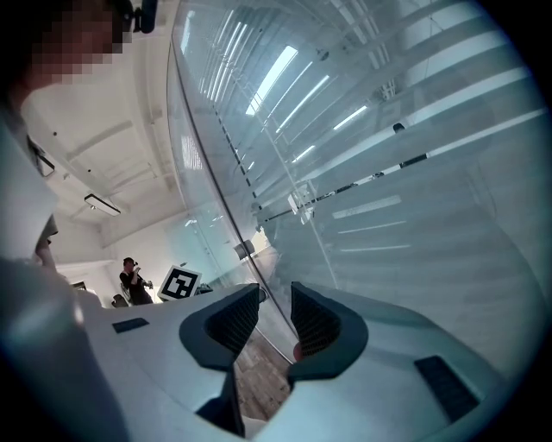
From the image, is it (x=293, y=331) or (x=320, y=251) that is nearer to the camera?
(x=320, y=251)

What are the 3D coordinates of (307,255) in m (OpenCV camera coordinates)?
(0.042, 0.045, 0.156)

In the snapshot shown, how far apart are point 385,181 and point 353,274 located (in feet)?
0.296

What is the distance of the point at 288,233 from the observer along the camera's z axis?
16.8 cm

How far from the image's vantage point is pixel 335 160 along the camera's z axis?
89 millimetres

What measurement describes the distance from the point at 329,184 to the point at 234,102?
17.7cm

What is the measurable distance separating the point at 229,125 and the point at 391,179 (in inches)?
8.57

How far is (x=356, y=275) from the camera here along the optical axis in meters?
0.109

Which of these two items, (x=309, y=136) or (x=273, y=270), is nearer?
(x=309, y=136)

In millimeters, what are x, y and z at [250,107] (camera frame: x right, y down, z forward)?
(-28, -137, 130)

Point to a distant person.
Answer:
[132,278]

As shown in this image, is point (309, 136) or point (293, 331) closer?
point (309, 136)

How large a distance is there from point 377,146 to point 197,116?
358 mm

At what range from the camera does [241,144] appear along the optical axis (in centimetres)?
17.2

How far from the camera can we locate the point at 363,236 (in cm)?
9.3

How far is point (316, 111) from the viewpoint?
0.082 meters

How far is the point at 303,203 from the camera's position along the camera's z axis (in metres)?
0.132

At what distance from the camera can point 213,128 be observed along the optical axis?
0.696 feet
